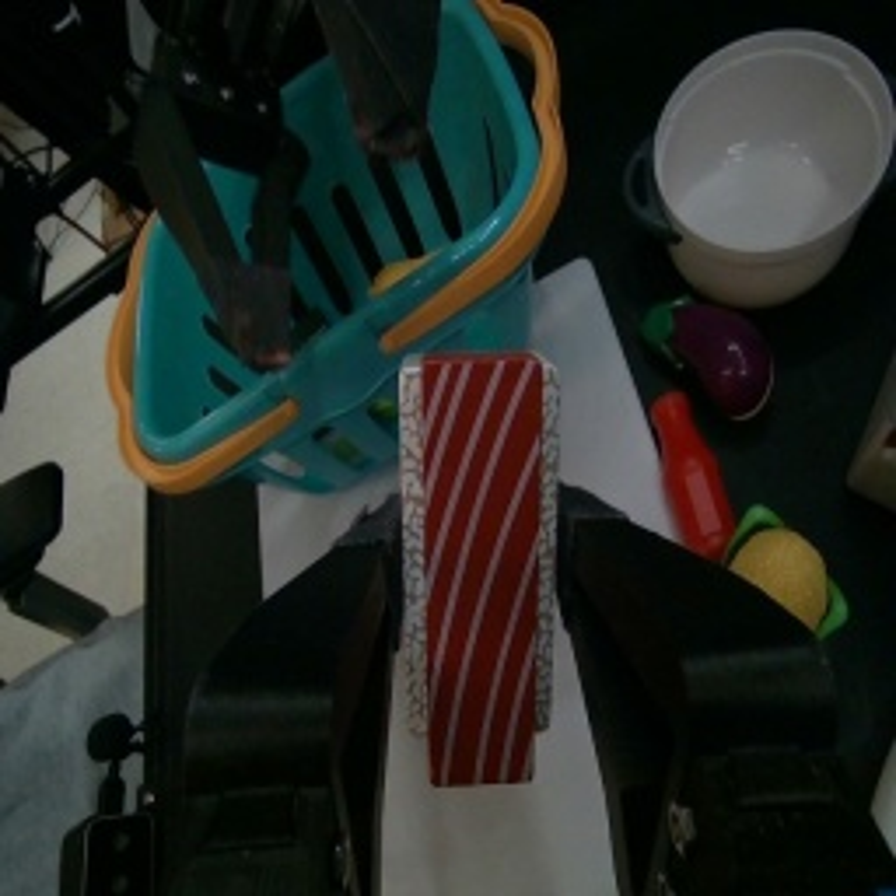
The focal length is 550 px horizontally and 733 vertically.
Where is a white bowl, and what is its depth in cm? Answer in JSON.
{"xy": [771, 159], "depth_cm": 35.2}
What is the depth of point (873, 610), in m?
0.27
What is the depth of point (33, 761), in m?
0.60
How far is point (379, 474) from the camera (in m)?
0.39
